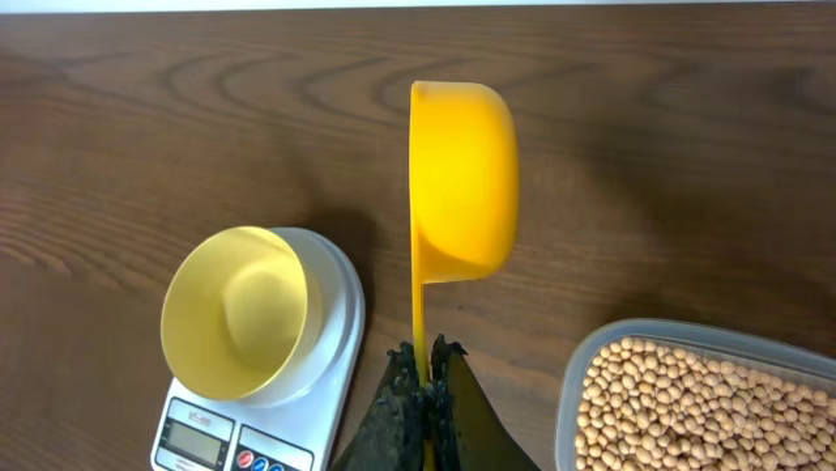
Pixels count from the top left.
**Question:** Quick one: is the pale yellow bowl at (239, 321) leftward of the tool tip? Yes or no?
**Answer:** Yes

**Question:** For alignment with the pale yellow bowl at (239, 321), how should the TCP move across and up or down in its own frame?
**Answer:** 14.1cm left; 13.3cm down

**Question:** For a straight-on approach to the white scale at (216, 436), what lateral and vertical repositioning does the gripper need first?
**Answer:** 15.8cm left; 21.4cm down

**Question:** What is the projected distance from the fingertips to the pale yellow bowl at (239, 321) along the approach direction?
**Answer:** 20.6cm

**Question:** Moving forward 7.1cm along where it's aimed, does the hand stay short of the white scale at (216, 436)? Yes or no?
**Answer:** Yes

